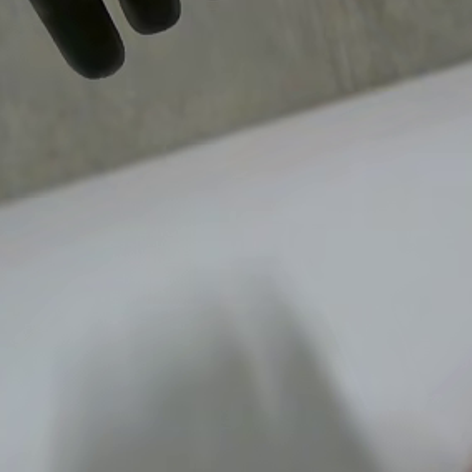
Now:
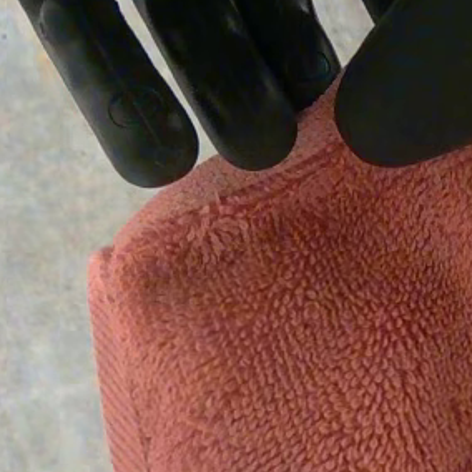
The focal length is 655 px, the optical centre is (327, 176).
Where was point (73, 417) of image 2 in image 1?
out of view
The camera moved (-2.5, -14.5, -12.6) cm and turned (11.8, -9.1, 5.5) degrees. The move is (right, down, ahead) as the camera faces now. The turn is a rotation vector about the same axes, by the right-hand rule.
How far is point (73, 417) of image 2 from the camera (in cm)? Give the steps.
In image 1: out of view, so can't triangulate
Depth ≈ 67.8 cm
